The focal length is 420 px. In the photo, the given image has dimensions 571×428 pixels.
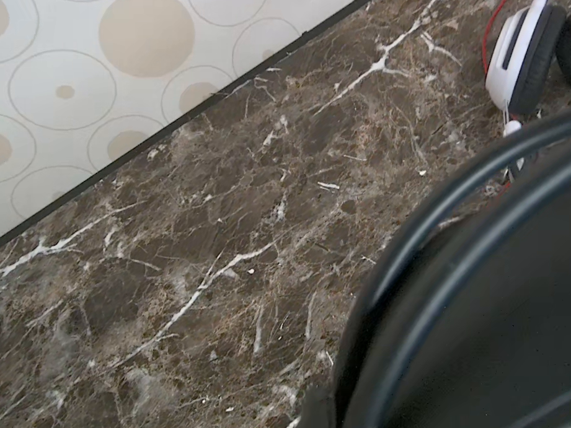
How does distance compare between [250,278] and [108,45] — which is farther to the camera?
[108,45]

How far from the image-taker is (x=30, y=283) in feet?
1.817

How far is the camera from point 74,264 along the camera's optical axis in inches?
21.31

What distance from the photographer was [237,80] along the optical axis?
1.906 feet

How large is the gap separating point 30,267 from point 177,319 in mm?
220

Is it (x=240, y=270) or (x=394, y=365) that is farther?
(x=240, y=270)

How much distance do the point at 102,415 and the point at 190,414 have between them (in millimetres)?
95

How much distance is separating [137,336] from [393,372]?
0.454 metres

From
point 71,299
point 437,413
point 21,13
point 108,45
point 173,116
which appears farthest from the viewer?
point 173,116

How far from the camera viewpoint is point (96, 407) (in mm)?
468

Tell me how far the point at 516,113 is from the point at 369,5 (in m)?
0.257

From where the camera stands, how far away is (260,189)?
0.487m

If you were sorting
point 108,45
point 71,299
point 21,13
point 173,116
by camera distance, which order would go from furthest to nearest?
point 173,116 → point 71,299 → point 108,45 → point 21,13

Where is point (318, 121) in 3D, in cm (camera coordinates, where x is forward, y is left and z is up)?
(49.2, -4.2, 10.5)

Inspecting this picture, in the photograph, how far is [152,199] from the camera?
1.757 ft

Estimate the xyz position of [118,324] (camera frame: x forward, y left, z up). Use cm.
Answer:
(49.2, 17.5, -10.8)

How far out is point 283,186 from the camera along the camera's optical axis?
1.572 ft

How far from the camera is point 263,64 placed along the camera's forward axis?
57.9 centimetres

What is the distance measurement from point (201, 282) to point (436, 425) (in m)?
0.428

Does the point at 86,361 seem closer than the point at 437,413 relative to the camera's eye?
No

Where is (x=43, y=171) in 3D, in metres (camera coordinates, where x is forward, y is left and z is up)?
(0.578, 0.302, 0.054)

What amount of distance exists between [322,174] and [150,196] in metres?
0.217

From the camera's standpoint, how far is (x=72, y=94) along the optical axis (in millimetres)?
514
